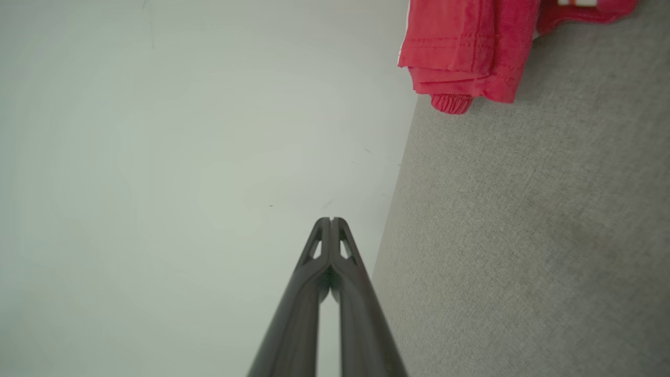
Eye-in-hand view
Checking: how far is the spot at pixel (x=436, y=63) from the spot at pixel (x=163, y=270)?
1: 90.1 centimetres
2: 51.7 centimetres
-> 2
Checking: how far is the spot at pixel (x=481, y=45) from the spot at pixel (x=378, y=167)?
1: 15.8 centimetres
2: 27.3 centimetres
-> 2
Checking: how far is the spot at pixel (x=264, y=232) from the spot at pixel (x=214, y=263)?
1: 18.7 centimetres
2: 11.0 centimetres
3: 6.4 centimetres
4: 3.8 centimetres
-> 2
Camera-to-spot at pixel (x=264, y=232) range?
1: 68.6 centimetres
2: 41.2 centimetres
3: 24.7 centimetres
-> 2
